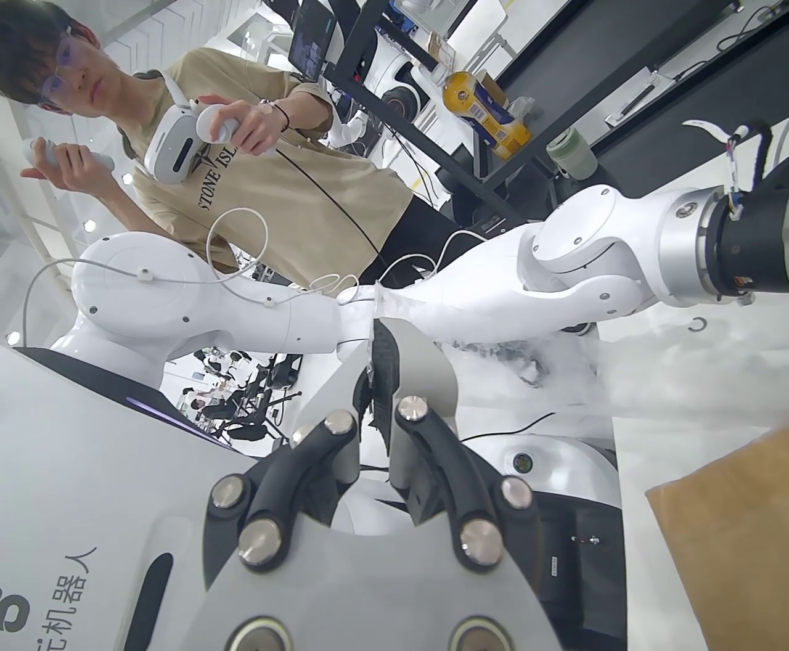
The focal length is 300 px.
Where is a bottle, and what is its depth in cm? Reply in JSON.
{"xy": [466, 98], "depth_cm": 45.7}
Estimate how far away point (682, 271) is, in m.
0.168
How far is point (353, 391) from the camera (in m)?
0.097
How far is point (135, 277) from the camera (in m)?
0.260
